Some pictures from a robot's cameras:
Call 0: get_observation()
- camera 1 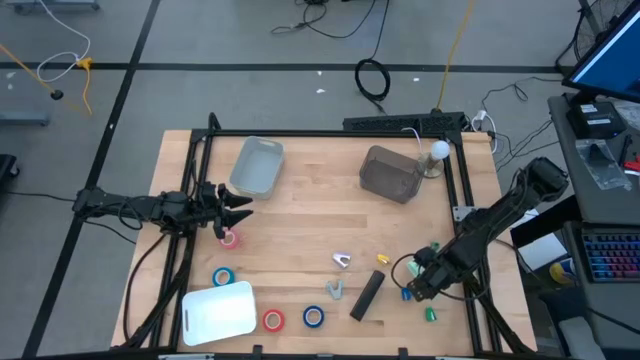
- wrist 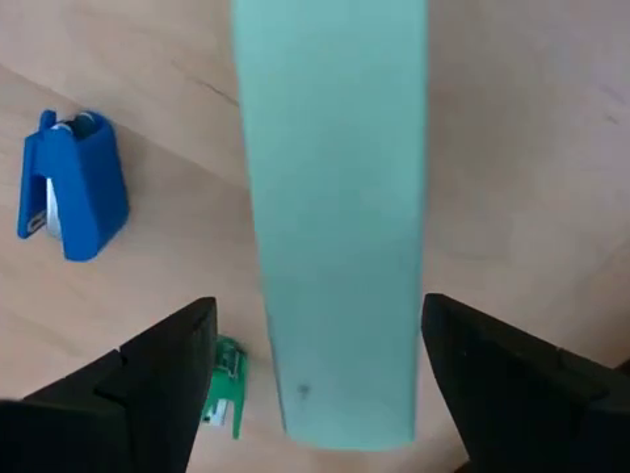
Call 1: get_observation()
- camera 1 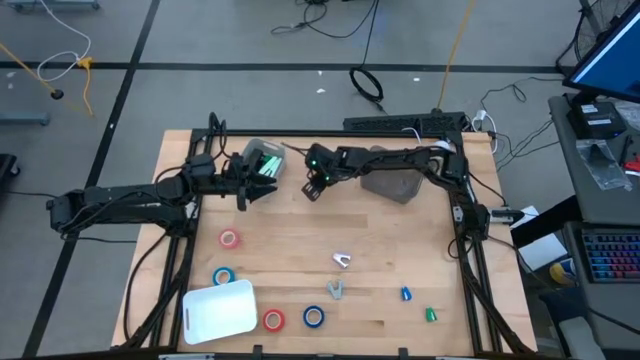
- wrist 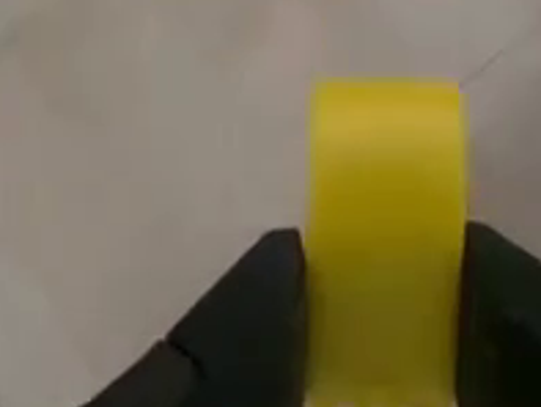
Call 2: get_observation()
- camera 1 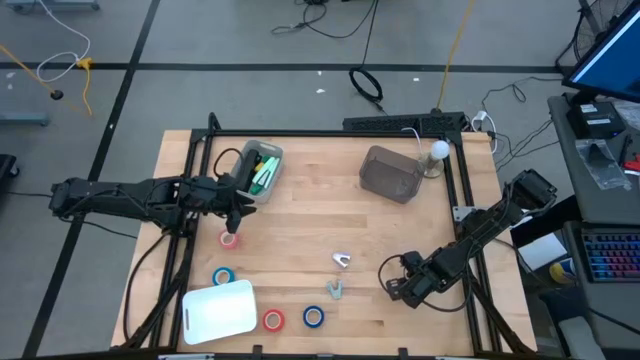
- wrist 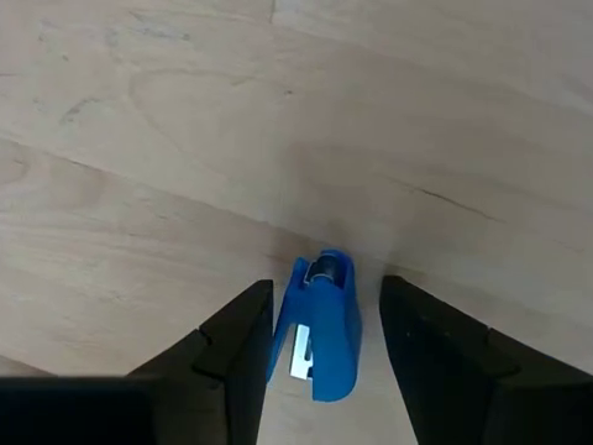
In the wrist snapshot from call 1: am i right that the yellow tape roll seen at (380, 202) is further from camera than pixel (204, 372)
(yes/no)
yes
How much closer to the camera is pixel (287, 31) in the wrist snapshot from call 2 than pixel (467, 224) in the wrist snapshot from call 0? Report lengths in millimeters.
38
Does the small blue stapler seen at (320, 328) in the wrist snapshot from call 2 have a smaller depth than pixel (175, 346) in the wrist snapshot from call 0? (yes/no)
no
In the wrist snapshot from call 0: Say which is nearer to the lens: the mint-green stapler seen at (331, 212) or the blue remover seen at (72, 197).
mint-green stapler
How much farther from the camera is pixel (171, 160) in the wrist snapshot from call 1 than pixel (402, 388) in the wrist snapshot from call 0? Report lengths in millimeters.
69
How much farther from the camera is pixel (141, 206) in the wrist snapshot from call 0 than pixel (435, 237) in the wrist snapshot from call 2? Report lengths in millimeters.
25
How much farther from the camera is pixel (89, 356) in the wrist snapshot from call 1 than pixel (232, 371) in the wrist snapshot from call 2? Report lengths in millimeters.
91
